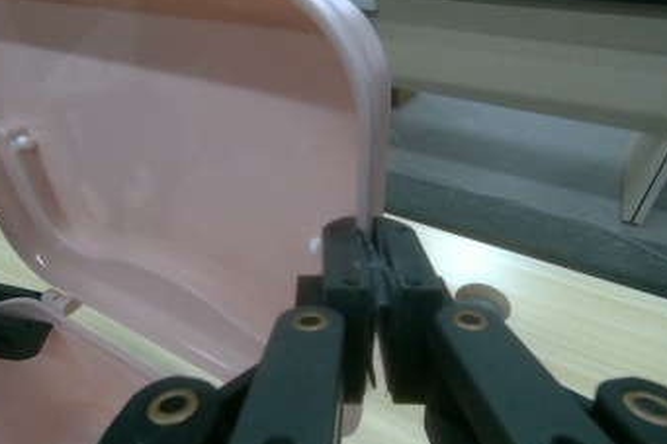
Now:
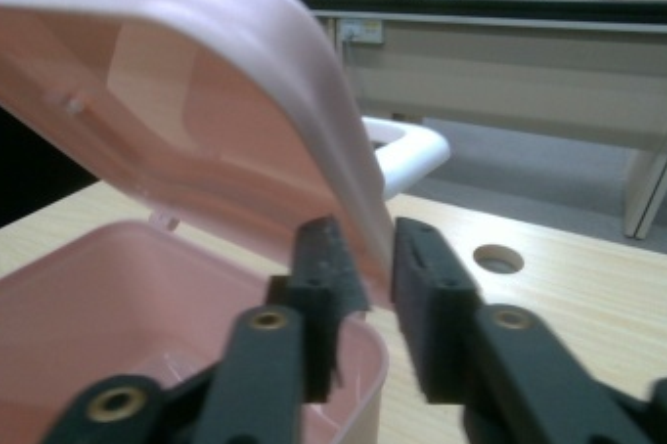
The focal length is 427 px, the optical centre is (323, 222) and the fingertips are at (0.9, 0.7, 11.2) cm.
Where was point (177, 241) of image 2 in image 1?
[72, 329]
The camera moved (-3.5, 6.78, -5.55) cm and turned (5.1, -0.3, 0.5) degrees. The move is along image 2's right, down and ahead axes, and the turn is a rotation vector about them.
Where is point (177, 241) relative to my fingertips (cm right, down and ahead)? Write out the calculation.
Match in image 1: (72, 329)
Lens distortion: small
With the camera's turn undone = (72, 329) rotated by (-5.1, 0.3, -0.5) degrees = (69, 372)
Parallax in y = 372 - 241 = 131 px
Pixels from centre = 372 - 222 = 150 px
Depth = (focal length × move down - pixels from centre × move ahead) / parallax = (427 × 6.78 - 150 × (-5.55)) / 131 = (2895.06 - (-832.5)) / 131 = 3727.56 / 131 = 28.5 cm
Right of the camera ≈ -9.9 cm
Down from the camera ≈ 1.2 cm
From the fingertips = (right, down, depth) - fingertips = (-9.9, 1.2, 28.5) - (0.9, 0.7, 11.2) = (-10.8, 0.5, 17.3) cm
Between the fingers? no
